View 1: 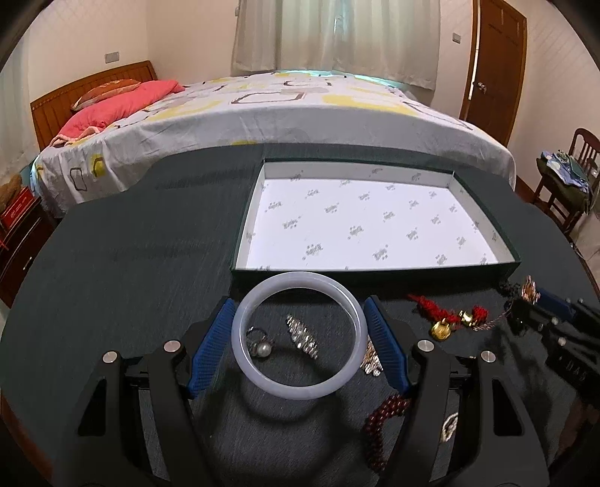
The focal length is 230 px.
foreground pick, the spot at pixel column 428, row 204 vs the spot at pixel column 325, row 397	spot at pixel column 325, row 397
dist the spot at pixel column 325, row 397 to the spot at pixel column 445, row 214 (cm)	29.2
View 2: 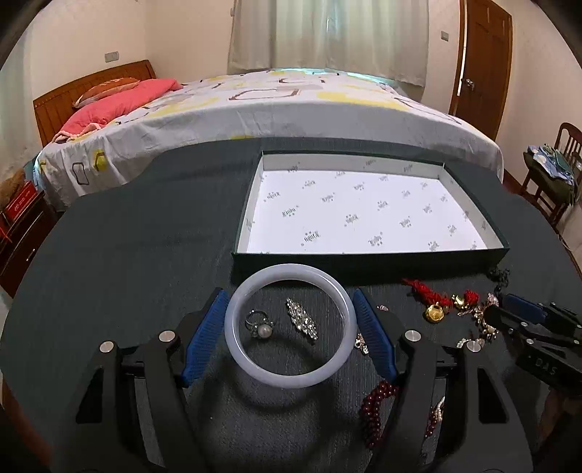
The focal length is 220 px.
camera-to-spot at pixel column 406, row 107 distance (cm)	52.0
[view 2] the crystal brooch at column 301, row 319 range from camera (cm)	17.0
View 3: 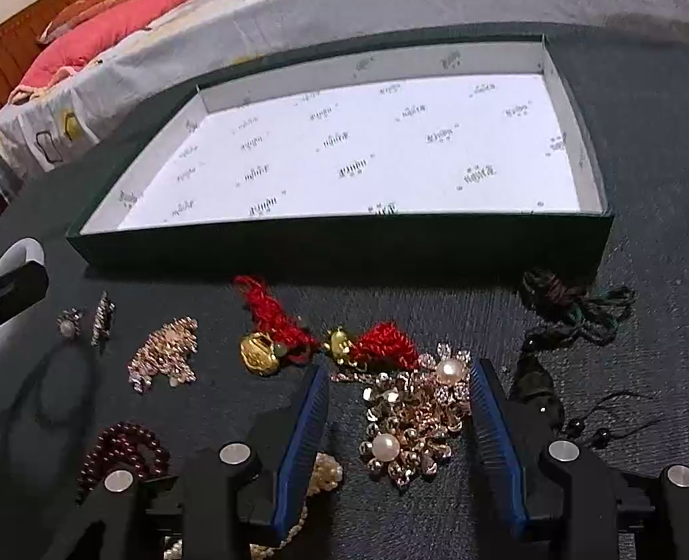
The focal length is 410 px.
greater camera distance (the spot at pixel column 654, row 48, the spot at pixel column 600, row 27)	spot at pixel column 600, row 27
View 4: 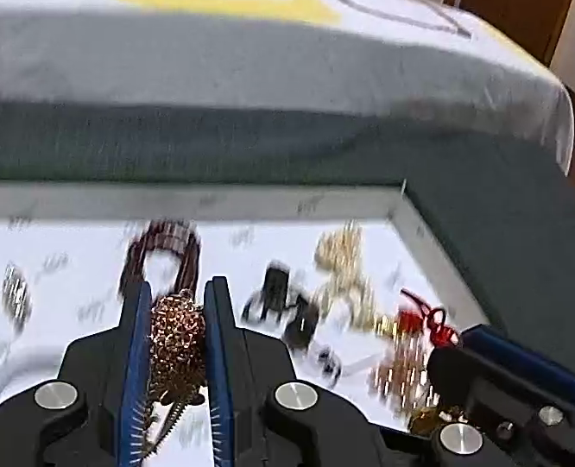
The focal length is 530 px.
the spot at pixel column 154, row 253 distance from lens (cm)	32.7
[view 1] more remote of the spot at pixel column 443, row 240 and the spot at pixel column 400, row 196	spot at pixel column 400, row 196
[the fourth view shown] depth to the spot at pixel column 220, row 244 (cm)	35.0
